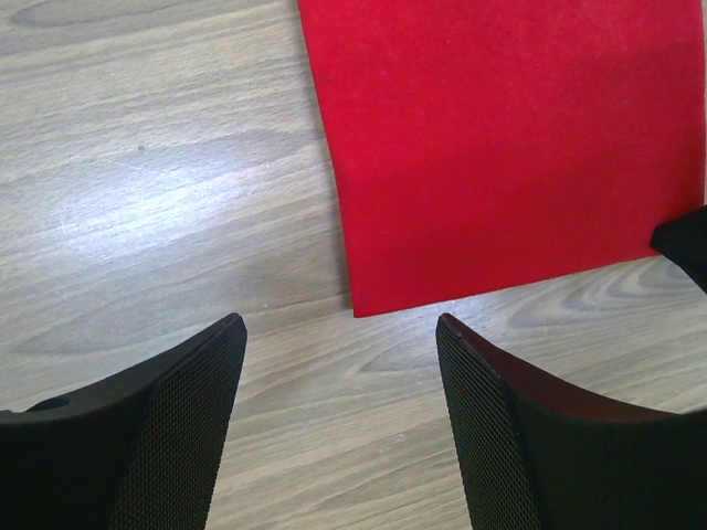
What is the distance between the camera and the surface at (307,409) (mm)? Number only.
243
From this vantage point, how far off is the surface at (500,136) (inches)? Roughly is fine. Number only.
9
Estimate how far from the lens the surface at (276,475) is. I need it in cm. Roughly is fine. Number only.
25
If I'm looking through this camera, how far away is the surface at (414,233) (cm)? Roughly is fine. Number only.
23
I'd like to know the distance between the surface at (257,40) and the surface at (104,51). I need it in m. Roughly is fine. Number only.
0.07
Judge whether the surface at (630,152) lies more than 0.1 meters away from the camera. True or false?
true
